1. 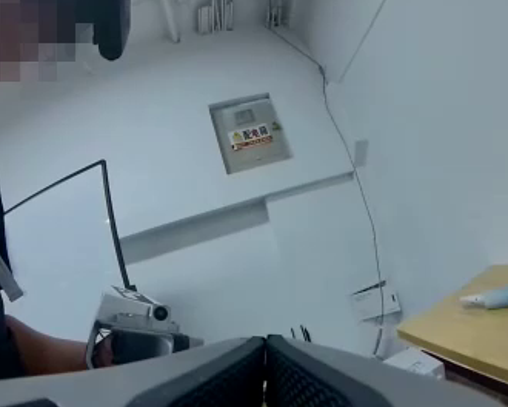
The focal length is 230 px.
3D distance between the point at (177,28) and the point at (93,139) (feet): 4
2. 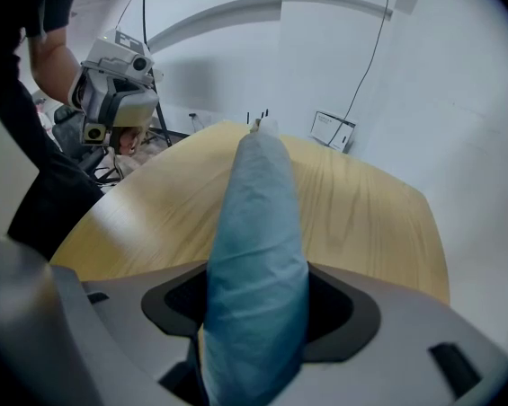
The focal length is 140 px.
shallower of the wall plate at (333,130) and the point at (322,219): point at (322,219)
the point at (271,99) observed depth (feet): 3
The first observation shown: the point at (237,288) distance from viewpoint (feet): 5
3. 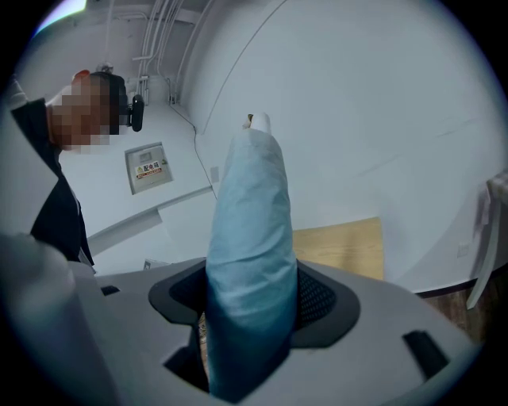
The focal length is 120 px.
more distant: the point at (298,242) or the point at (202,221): point at (202,221)
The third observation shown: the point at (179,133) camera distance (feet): 4
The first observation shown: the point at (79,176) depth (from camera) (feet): 3
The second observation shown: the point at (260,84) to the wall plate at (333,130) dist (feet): 2
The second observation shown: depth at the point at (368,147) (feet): 2
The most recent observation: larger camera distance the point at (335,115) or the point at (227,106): point at (227,106)
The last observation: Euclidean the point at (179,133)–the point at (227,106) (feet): 3
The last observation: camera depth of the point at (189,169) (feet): 4
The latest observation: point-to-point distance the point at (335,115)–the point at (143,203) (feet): 5
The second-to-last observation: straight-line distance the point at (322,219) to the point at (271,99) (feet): 4
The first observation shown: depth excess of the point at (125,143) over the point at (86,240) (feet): 2
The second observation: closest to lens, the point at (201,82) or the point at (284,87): point at (284,87)
